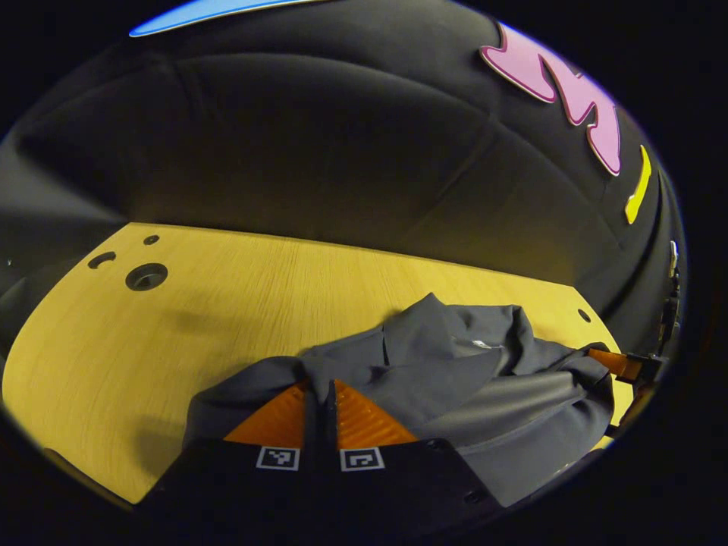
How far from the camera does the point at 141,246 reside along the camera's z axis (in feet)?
0.725

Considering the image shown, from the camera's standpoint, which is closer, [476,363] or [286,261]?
[476,363]

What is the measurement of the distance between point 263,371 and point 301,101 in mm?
255

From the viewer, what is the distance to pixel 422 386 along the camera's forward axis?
17.0cm

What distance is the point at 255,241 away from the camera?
294 millimetres

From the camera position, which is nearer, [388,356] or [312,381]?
[312,381]

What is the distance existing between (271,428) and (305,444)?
1.9 cm

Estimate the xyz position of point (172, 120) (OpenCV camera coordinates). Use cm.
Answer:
(-18.1, -18.3, 13.8)

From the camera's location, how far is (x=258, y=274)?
0.246 m

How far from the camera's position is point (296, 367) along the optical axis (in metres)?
0.151

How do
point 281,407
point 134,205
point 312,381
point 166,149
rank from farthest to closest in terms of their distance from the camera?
point 134,205, point 166,149, point 312,381, point 281,407

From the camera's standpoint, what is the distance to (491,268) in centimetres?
39.5

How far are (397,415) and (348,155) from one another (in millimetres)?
263

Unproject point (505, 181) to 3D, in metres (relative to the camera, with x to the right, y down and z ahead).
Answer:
(0.182, -0.127, 0.246)

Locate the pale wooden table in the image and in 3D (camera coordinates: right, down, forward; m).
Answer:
(202,304), at (-0.151, 0.034, 0.189)

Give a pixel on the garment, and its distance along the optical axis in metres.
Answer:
(444, 379), 0.178 metres

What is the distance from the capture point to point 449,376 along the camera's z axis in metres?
0.181

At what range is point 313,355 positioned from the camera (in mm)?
185

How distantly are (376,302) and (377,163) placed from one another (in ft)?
0.548
